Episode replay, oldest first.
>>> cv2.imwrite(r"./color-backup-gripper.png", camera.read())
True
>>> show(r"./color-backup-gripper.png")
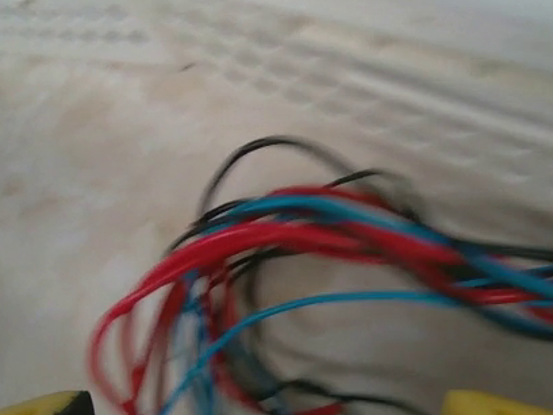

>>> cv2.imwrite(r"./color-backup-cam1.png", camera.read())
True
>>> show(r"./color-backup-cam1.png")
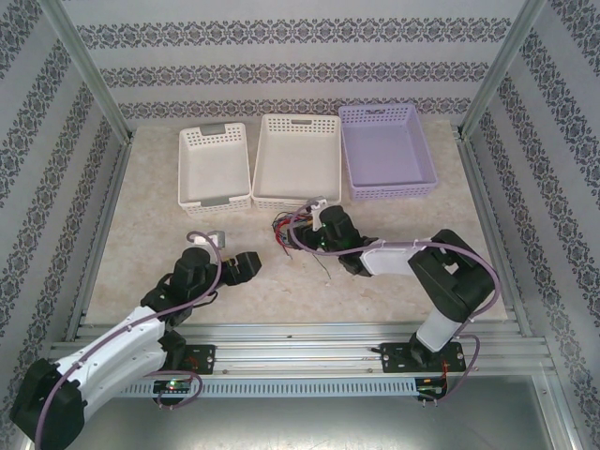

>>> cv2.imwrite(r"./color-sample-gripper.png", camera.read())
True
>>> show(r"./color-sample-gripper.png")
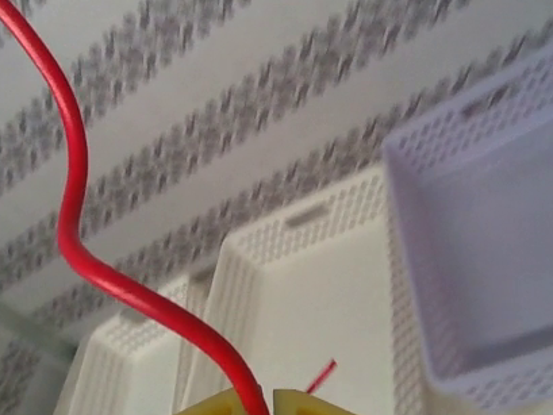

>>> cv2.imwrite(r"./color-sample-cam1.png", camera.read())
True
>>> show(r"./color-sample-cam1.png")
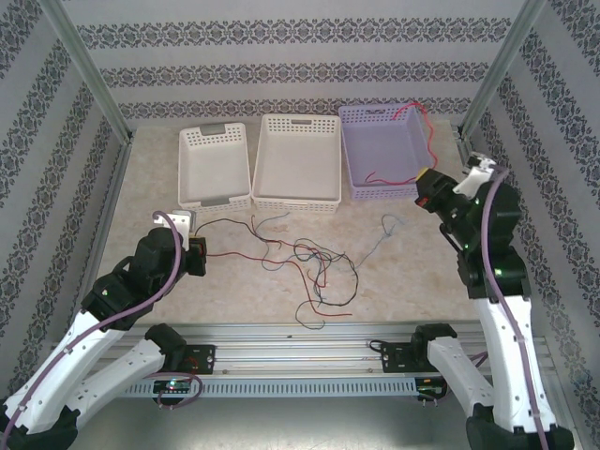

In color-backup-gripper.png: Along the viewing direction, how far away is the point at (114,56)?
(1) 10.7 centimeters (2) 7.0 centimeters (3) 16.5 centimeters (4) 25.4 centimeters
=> 4
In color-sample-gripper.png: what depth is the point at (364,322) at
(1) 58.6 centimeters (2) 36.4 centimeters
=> 1
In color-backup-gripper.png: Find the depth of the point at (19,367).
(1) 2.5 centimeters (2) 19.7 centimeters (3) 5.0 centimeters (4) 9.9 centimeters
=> 2
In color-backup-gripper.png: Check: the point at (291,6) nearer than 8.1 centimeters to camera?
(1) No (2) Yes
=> 1
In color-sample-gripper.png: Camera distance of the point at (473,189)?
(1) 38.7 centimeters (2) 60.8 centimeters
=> 2
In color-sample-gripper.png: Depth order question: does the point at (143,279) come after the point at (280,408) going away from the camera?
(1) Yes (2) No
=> 1
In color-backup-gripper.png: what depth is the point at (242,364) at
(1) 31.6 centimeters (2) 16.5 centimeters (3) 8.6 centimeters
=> 2
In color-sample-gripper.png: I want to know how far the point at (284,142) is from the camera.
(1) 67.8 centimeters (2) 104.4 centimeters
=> 1
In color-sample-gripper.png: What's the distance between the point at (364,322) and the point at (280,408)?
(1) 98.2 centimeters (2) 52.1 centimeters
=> 2
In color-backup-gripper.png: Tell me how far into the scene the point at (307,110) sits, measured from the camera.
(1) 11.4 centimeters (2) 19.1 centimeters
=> 2
